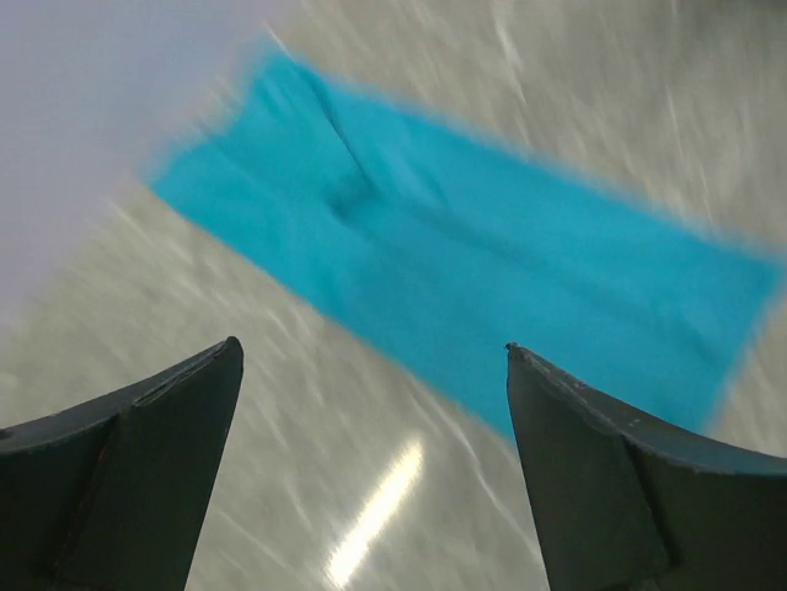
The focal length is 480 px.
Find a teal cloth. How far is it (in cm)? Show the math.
Pixel: (449, 246)
Opposite edges: (179, 154), (723, 381)
Size in pixels = √((723 − 179)² + (381 − 154)²) = 589 px
Real size ≈ 60.1 cm
Distance from the camera = focal length × real size ÷ size in pixels = 480 × 60.1 ÷ 589 = 49.0 cm
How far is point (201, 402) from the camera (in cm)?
11.8
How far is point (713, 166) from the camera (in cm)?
46.6
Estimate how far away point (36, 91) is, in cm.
41.1
